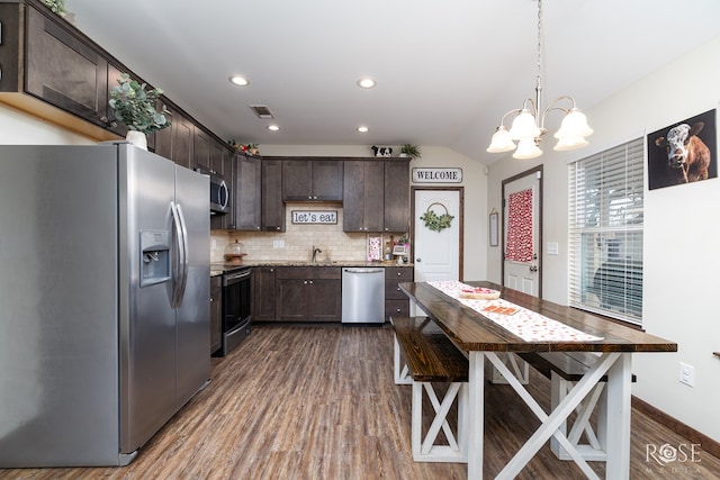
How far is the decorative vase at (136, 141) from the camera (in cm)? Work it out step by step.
Edges: (126, 135), (147, 144)
Actual size ≈ 14.3 cm
Size in pixels = √((147 − 126)² + (144 − 135)²) = 23 px
Focal length ≈ 310 px
Distance = focal length × actual size / size in pixels = 310 × 14.3 / 23 = 192.7 cm
